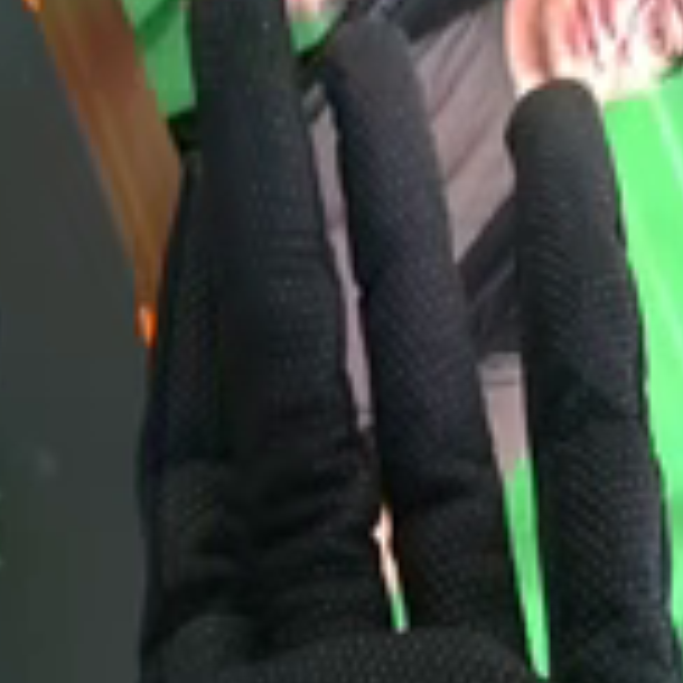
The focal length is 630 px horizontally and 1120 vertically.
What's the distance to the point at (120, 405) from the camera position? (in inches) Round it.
Roughly 15 inches from the viewpoint.
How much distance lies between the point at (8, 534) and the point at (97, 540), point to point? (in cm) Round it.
Roughly 5 centimetres.
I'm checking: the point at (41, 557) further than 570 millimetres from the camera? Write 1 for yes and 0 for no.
0
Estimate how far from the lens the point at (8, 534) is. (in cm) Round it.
Close to 27 centimetres.
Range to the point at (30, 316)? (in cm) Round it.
33 centimetres.
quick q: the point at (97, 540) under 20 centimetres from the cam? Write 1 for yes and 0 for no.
0
